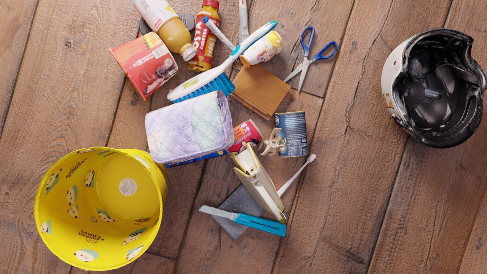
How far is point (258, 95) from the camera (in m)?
0.863
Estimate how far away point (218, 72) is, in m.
0.785
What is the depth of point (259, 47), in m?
0.822
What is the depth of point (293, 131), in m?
0.834
